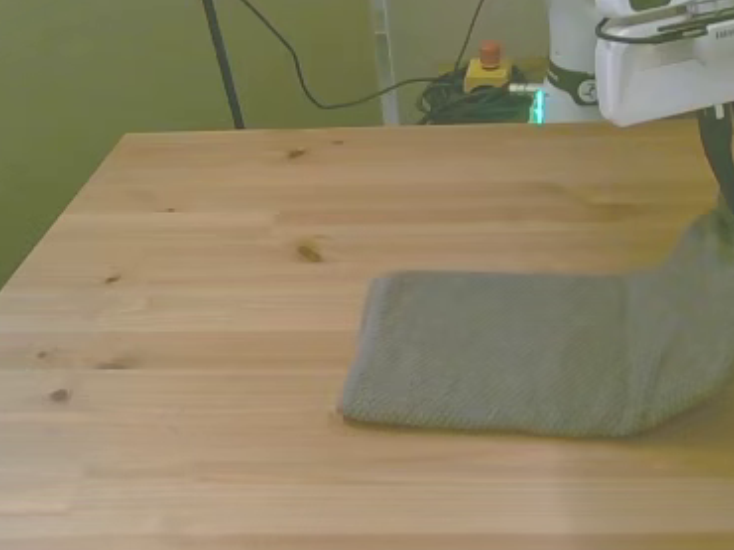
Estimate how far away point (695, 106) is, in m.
0.59
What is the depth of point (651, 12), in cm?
55.7
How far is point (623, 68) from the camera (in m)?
0.58
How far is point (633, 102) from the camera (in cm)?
58.4
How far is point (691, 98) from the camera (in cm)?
58.7
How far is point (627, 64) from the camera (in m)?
0.58
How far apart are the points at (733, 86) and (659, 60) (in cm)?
6.0
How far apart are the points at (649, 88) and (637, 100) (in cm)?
1.2
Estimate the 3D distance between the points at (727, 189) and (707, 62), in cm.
10.6
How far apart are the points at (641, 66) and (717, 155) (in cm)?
9.6
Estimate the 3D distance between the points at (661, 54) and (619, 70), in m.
0.04
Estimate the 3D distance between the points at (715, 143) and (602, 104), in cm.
9.4
